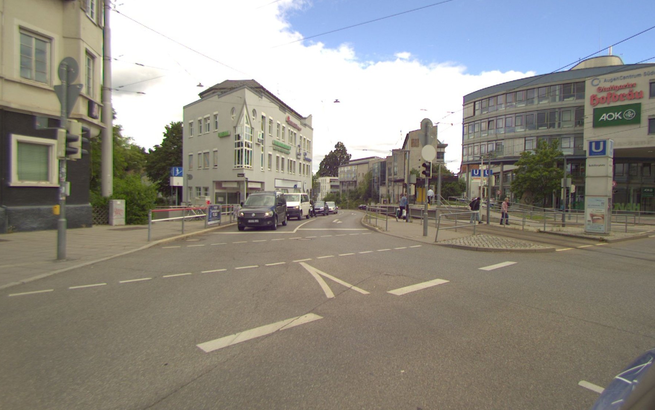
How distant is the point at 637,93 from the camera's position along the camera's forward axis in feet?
119

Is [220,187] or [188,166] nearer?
[220,187]

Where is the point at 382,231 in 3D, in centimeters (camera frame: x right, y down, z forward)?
(228, 107, 1523)

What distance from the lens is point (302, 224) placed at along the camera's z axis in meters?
19.6

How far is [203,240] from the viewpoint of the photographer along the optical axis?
1212 cm

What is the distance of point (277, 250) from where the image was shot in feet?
32.2

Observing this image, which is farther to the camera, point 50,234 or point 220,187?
point 220,187

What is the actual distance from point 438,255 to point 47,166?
15.2 metres

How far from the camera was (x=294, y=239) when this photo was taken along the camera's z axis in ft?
40.5

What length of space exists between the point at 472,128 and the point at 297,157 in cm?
3364

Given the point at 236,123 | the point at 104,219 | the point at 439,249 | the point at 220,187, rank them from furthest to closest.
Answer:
the point at 220,187, the point at 236,123, the point at 104,219, the point at 439,249

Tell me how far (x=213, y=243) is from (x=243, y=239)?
4.34ft

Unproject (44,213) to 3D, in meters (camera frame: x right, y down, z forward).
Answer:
(-10.96, 0.33, 14.35)

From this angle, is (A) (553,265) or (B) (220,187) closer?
(A) (553,265)

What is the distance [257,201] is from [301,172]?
28229 millimetres

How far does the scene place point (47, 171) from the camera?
1469 cm

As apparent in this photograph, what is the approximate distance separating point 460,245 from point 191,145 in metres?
33.3

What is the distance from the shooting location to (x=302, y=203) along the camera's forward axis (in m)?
26.4

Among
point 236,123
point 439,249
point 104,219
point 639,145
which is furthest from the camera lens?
point 639,145

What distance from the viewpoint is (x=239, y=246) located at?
1069 cm

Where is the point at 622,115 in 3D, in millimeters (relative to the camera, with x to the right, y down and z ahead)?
(30294, -8880, 36967)

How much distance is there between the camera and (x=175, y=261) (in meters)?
8.21

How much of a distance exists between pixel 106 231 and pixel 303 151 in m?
34.0
